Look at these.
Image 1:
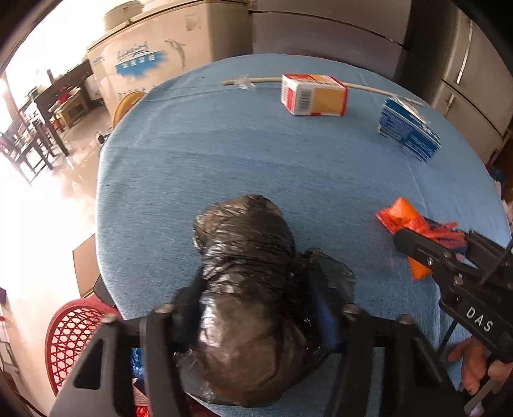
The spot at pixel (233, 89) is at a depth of 271 mm.
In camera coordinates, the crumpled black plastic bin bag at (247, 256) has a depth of 95 mm.
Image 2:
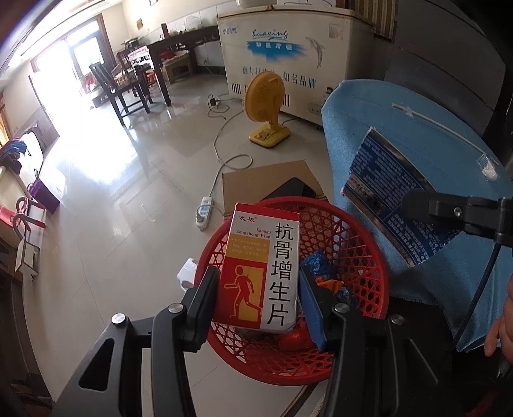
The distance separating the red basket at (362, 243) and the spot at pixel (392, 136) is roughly 207 mm.
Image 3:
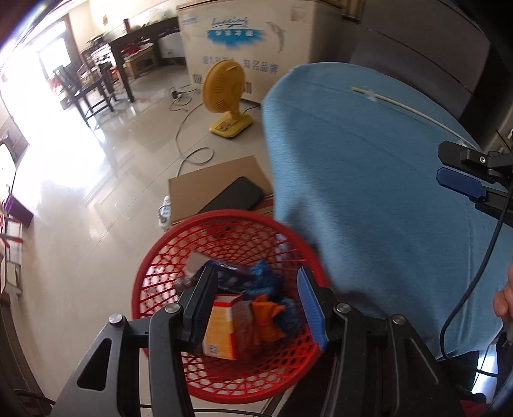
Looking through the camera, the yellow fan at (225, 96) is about 926 mm away.
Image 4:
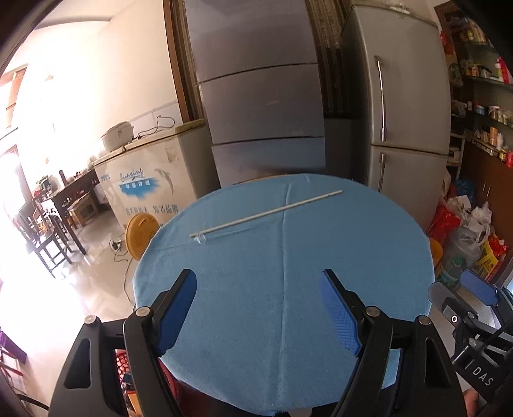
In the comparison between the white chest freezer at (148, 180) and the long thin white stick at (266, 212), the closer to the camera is the long thin white stick.
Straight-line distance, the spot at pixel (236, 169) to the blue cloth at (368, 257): 787 mm.
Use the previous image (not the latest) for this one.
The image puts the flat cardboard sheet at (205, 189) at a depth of 419 mm.
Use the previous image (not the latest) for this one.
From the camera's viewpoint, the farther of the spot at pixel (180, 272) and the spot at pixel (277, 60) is the spot at pixel (277, 60).
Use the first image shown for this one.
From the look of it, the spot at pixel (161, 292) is 117 mm from the camera.
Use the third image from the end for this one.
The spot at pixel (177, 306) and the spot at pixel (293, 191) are 390 mm apart.
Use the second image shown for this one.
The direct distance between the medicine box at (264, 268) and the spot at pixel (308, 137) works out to 1286 mm.
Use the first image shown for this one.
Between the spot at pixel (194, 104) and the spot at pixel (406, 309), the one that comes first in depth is the spot at pixel (406, 309).
